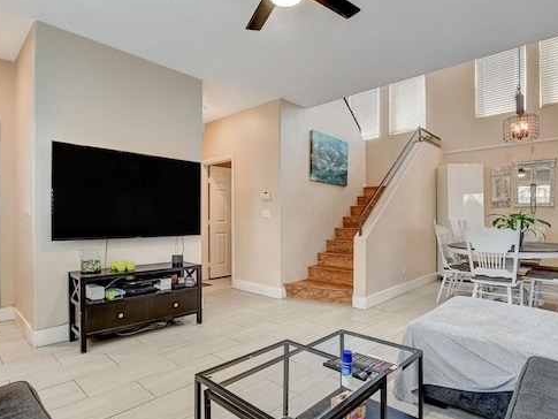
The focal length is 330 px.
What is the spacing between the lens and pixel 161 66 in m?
3.74

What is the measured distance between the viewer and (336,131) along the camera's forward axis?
5.97m

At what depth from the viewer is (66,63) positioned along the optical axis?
3.07m

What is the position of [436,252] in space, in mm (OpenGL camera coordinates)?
(3022, -837, -6289)

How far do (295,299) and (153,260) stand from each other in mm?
2026

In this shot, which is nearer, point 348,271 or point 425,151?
point 348,271

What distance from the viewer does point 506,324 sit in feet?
6.56

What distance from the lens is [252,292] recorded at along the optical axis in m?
5.00

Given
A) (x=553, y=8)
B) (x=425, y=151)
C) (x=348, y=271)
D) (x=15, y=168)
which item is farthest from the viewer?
(x=425, y=151)

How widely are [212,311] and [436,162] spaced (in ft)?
16.7

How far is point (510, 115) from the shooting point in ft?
19.7

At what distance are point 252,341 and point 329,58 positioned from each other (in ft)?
9.91

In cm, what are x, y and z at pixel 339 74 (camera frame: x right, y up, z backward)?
(73, 161, -399)

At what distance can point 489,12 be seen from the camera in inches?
109

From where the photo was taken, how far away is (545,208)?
5660 mm

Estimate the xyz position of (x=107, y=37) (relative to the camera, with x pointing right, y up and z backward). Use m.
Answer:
(-1.63, 1.63, -3.18)

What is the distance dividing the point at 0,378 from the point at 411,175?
18.0 ft

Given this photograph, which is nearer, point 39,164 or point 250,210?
point 39,164

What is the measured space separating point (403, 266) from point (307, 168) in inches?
83.7

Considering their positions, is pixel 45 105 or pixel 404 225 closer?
pixel 45 105

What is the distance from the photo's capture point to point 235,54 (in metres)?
3.53

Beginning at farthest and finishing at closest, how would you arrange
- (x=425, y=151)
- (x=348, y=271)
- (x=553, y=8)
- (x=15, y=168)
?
(x=425, y=151) → (x=348, y=271) → (x=15, y=168) → (x=553, y=8)

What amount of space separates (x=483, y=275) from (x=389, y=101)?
485 cm
